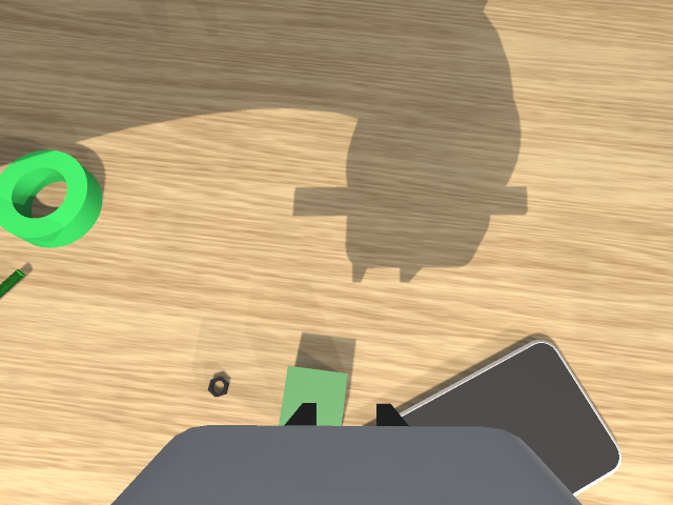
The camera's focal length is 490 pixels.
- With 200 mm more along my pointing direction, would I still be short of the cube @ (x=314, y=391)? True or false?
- false
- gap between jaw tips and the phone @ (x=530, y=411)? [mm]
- around 140 mm
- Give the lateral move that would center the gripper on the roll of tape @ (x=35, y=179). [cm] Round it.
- left by 19 cm
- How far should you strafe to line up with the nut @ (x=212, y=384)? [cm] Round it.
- left by 7 cm
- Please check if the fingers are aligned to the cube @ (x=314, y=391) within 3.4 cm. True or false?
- true
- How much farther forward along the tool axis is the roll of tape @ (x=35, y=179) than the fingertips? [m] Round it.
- around 0.13 m
